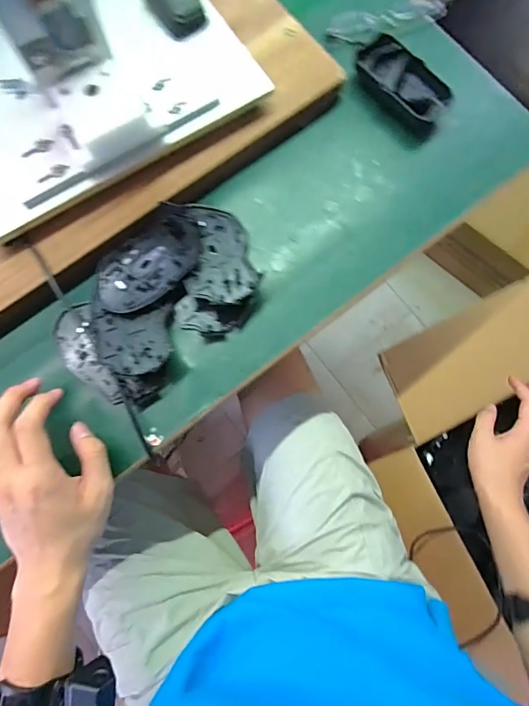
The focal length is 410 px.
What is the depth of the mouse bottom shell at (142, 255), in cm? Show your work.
Edges: (99, 306), (197, 226)
Actual span ≈ 11.9 cm
Span in pixels = √((197 - 99)² + (306 - 226)²) = 127 px
Distance = focal length × actual span / span in pixels = 410 × 11.9 / 127 = 38.4 cm
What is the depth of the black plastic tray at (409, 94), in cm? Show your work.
Edges: (359, 49), (436, 126)
Actual span ≈ 11.6 cm
Span in pixels = √((436 - 359)² + (126 - 49)²) = 109 px
Distance = focal length × actual span / span in pixels = 410 × 11.6 / 109 = 43.6 cm
